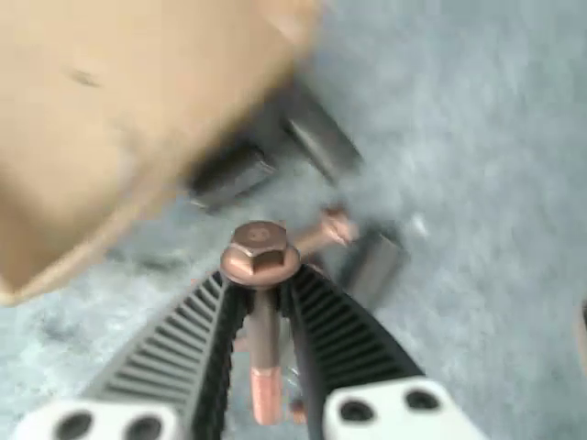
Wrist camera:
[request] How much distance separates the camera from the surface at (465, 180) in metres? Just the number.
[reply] 0.172
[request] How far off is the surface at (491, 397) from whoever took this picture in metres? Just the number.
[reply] 0.181
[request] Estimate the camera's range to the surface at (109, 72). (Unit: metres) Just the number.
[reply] 0.172
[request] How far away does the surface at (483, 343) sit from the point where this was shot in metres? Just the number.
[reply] 0.179
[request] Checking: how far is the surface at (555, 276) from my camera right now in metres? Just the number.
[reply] 0.175
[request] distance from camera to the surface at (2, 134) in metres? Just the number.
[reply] 0.177
